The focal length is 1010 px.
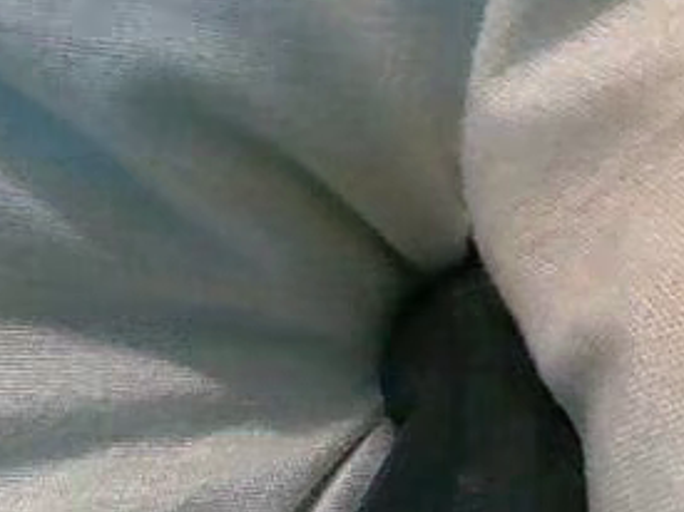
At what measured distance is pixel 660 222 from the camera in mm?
60

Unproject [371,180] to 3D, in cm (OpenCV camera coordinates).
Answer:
(0.3, -0.6, 8.4)

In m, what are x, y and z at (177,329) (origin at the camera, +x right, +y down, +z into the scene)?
(-0.014, 0.006, 0.092)

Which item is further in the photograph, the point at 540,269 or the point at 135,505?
the point at 135,505

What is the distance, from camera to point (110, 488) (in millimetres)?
89

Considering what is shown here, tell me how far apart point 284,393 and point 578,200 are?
4.0 centimetres

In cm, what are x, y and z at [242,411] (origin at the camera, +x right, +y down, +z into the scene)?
(-0.9, 1.4, 9.5)

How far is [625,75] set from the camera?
0.210ft

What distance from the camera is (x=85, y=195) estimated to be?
0.084 m

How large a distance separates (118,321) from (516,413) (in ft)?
0.126

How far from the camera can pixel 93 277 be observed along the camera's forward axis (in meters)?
0.088

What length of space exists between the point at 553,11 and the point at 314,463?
0.048 metres

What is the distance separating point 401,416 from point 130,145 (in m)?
0.029

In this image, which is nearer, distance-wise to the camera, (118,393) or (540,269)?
(540,269)

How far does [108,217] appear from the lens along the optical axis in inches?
3.34

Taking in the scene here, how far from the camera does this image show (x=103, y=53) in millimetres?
75

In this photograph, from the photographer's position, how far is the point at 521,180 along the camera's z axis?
0.226 feet

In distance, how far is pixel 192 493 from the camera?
9.1 centimetres

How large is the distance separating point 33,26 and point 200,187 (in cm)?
1.7

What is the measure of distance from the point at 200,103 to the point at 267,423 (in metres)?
0.032
